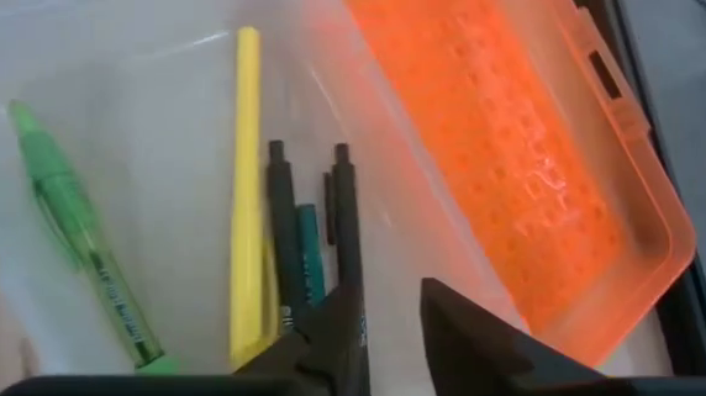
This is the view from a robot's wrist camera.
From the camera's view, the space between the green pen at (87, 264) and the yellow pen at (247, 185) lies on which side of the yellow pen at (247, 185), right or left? Left
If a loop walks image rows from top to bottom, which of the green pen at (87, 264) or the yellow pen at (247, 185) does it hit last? The green pen
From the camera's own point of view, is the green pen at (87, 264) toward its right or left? Left
